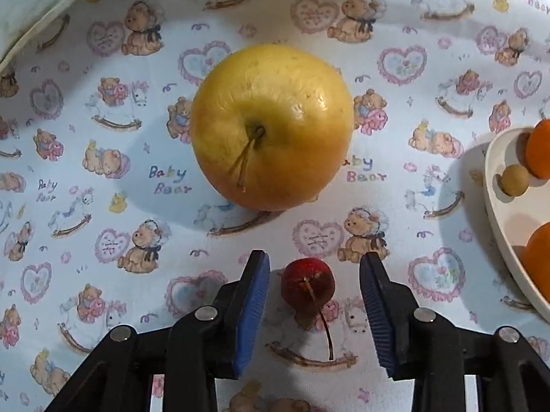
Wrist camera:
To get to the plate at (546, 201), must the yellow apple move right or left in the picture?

right

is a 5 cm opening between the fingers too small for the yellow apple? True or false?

true

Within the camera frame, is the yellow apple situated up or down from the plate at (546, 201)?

up

